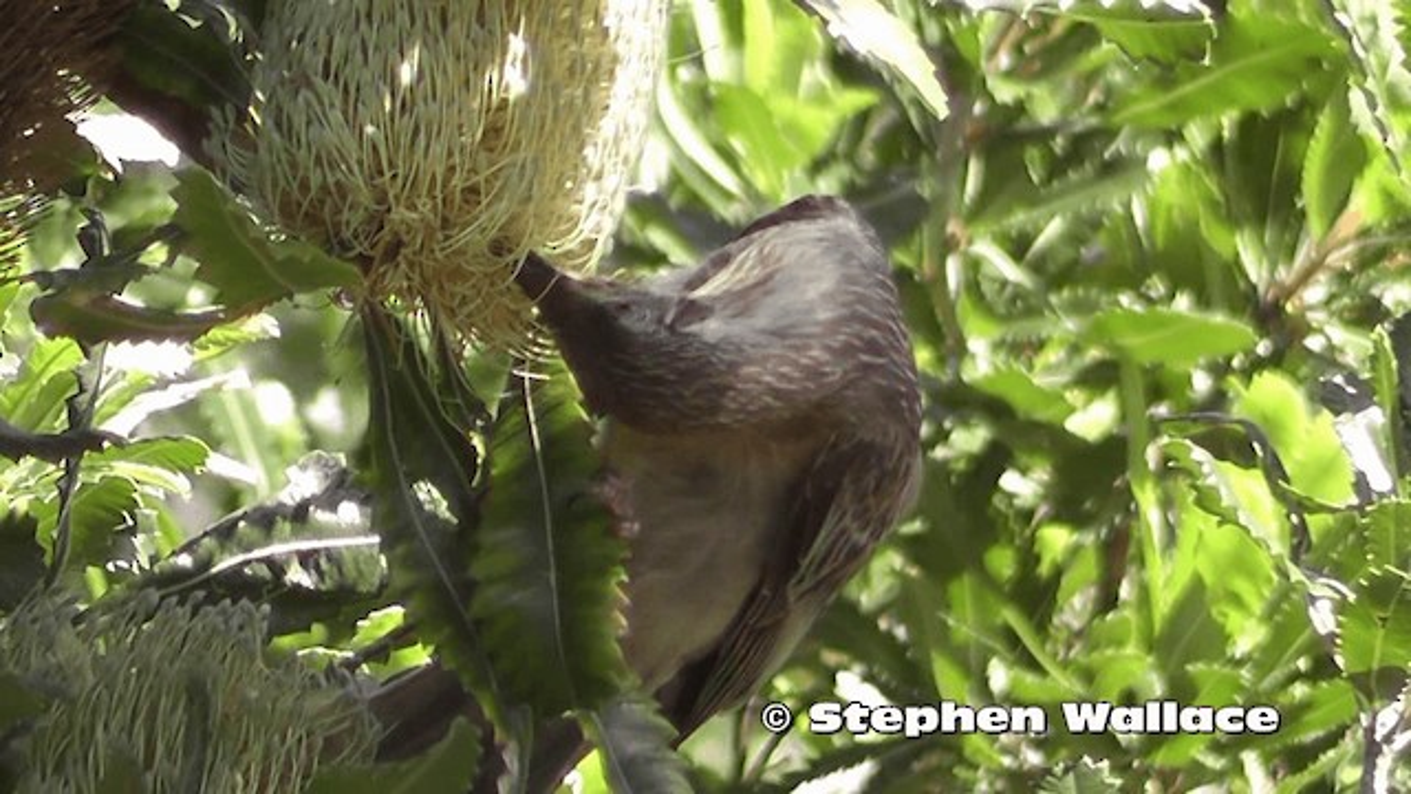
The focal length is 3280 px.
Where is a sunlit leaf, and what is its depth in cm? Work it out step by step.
Pixel: (248, 250)
Opposite edges: (173, 197), (356, 285)
Size in the image = √((356 − 173)² + (285 − 197)²) = 203 px
Real size ≈ 5.1 cm
Distance from the camera = focal length × real size ÷ size in the image = 3280 × 5.1 ÷ 203 = 82.4 cm
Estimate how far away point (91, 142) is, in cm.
92.1
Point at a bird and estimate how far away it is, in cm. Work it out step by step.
Pixel: (744, 440)
Opposite edges: (682, 739), (774, 210)
Size in the image = √((774 − 682)² + (739 − 210)²) = 537 px
Real size ≈ 16.0 cm
Distance from the camera = focal length × real size ÷ size in the image = 3280 × 16.0 ÷ 537 = 97.7 cm
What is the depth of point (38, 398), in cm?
115.6
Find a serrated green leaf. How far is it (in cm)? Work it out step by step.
Pixel: (428, 508)
Opposite edges: (380, 309), (503, 728)
Size in the image = √((503 − 380)² + (728 − 309)²) = 437 px
Real size ≈ 12.0 cm
Distance from the camera = focal length × real size ÷ size in the image = 3280 × 12.0 ÷ 437 = 90.1 cm
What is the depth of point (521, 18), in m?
0.85
